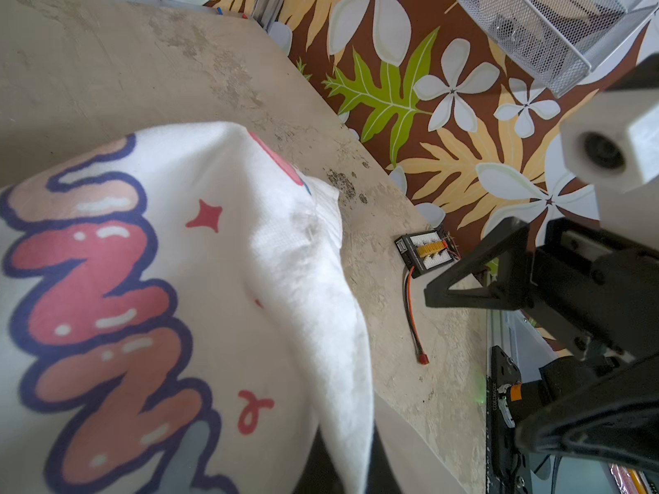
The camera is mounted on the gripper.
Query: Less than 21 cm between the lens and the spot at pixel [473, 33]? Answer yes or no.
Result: no
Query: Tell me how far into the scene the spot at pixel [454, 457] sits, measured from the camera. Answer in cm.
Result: around 31.7 cm
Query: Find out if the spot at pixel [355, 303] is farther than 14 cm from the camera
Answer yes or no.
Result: no
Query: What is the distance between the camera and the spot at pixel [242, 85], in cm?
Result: around 41.5 cm
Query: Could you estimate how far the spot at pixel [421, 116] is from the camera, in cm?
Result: around 55.3 cm
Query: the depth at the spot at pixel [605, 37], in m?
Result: around 0.370 m
